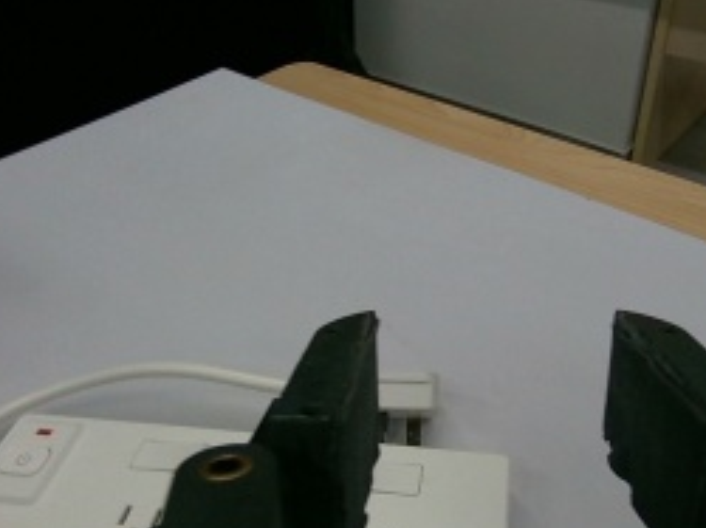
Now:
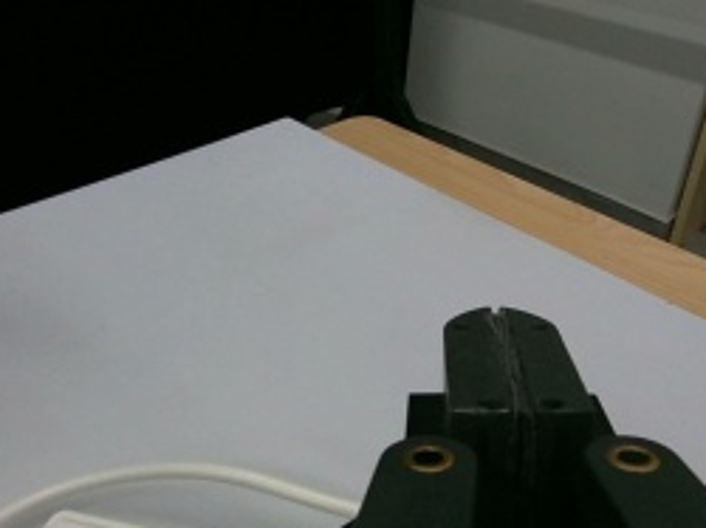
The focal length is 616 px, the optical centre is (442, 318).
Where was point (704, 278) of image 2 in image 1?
[627, 178]
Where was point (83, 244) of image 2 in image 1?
[30, 199]
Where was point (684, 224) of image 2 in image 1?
[642, 154]
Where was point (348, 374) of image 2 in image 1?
[288, 286]
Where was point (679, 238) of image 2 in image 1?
[638, 168]
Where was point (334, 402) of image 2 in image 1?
[276, 311]
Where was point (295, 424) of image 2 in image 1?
[240, 333]
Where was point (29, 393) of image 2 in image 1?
out of view
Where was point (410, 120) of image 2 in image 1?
[363, 75]
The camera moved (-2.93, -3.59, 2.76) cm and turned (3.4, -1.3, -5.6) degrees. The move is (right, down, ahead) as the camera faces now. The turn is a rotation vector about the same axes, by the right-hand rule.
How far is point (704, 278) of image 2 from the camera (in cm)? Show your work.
Match in image 1: (627, 178)
Lens distortion: small
Without the rotation = (627, 178) rotated by (-3.4, 1.3, 5.6) degrees = (651, 234)
Parallax in x = 651 − 704 = -53 px
Pixels from centre = 651 − 442 = 209 px
Depth = (focal length × move right − pixels from centre × move ahead) / parallax = (616 × (-2.93) − 209 × 2.76) / (-53) = (-1804.88 − 576.84) / (-53) = -2381.72 / (-53) = 44.9 cm
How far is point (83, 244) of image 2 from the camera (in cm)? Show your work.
Match in image 1: (30, 199)
Lens distortion: small
Without the rotation = (30, 199) rotated by (-3.4, 1.3, 5.6) degrees = (66, 200)
Parallax in y = 200 − 244 = -44 px
Pixels from centre = 200 − 318 = -118 px
Depth = (focal length × move down − pixels from centre × move ahead) / parallax = (616 × (-3.59) − (-118) × 2.76) / (-44) = (-2211.44 − (-325.68)) / (-44) = -1885.76 / (-44) = 42.9 cm
